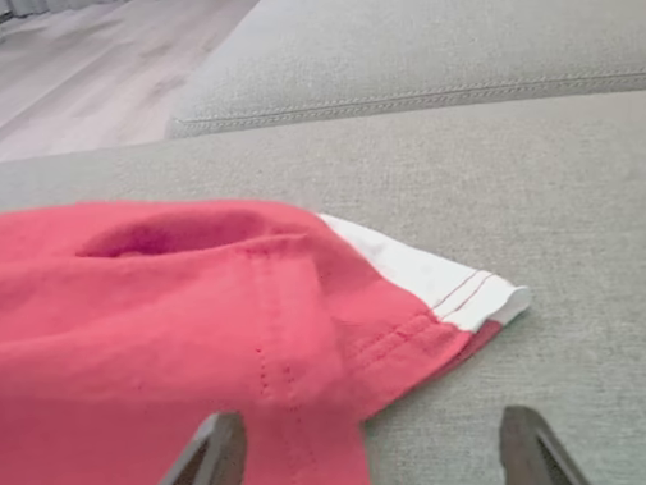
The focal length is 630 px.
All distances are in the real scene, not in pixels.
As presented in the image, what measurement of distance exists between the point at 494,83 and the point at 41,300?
46.7cm

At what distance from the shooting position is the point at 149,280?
176 mm

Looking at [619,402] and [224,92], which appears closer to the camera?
[619,402]

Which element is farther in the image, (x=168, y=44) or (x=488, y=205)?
(x=168, y=44)

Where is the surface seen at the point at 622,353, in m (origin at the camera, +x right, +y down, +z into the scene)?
(0.087, 0.031, 0.175)

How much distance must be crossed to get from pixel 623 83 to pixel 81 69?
7.488ft

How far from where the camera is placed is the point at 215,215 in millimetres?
208

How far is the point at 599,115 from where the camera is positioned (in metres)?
0.335

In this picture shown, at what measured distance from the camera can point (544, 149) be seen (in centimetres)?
30.5

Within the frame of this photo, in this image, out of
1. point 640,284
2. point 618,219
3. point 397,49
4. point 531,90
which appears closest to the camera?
point 640,284

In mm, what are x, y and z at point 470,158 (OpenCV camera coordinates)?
(69, -39, 305)

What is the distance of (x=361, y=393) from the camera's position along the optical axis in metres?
0.170

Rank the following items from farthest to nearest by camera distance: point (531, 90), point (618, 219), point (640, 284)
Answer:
point (531, 90), point (618, 219), point (640, 284)

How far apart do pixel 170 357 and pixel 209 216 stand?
0.071 m

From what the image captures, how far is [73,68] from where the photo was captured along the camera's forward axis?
2535 millimetres

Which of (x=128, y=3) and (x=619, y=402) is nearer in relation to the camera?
(x=619, y=402)

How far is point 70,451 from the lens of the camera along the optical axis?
0.472 ft

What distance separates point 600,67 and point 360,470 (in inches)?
19.85

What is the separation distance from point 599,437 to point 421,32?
540mm

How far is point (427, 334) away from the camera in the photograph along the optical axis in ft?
0.602

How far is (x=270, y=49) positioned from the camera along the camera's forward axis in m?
0.672

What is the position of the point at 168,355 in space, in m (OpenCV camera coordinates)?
(-0.036, 0.026, 0.146)

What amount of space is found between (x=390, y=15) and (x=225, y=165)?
0.401 m
